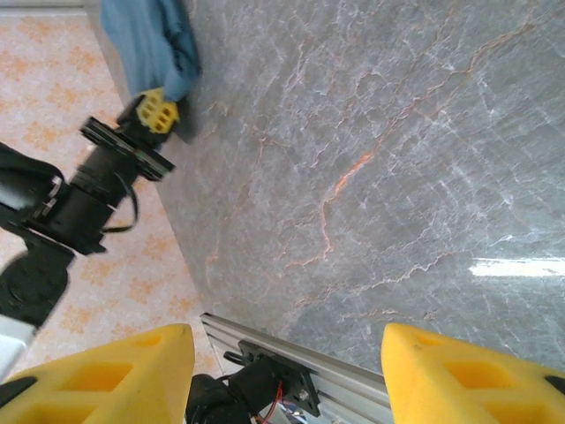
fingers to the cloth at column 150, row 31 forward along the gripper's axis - 0.355 m.
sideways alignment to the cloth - Left by 0.150 m.
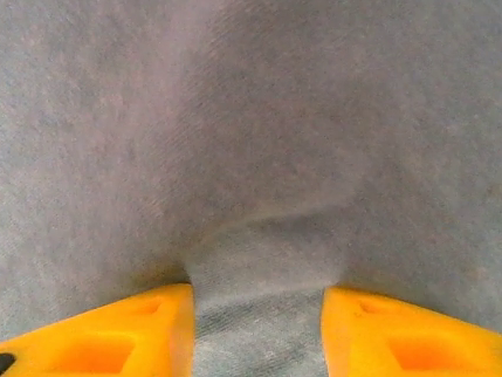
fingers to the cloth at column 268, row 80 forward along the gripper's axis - 0.007 m.
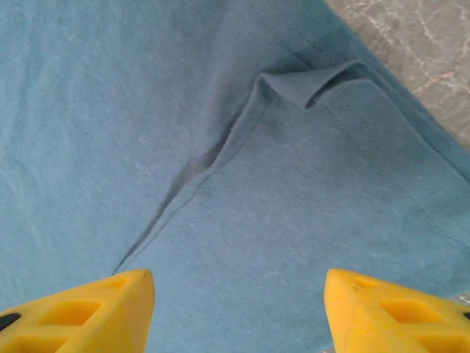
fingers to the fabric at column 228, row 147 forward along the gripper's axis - 0.064 m.
